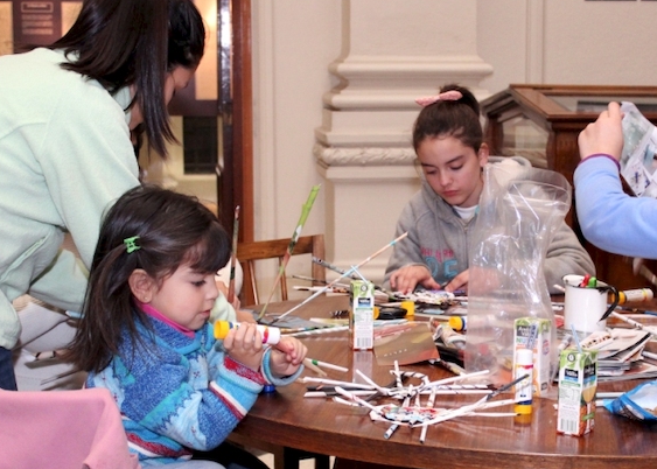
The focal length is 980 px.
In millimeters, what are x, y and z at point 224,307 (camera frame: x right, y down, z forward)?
(-205, 144, 1940)

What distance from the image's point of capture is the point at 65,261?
83.1 inches

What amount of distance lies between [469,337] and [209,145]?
450 cm

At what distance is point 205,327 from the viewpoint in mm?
1877

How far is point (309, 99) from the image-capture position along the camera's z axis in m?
4.67

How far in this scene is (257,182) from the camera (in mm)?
4751

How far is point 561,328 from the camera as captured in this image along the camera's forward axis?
2162 mm

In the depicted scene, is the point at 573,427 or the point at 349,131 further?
the point at 349,131

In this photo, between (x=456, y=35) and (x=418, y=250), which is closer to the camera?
(x=418, y=250)

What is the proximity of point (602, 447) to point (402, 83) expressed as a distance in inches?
123

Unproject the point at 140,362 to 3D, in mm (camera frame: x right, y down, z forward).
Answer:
(-327, 222, 1706)

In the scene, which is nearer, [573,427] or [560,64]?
[573,427]

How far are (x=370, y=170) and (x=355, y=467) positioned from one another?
2.52m

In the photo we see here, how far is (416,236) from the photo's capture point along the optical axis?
292 cm

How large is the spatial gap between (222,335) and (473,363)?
1.65 ft

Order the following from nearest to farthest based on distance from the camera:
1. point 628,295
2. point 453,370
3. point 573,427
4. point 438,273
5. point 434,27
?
point 573,427 < point 453,370 < point 628,295 < point 438,273 < point 434,27

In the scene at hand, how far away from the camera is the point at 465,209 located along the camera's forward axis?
2.86m

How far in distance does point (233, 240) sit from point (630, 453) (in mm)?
1016

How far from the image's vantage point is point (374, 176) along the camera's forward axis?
176 inches

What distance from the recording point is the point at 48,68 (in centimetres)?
175

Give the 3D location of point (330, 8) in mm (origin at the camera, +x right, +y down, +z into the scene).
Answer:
(11, -1060, 4596)

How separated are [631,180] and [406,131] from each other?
2474mm

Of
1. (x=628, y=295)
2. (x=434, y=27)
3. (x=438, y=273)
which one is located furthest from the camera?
(x=434, y=27)
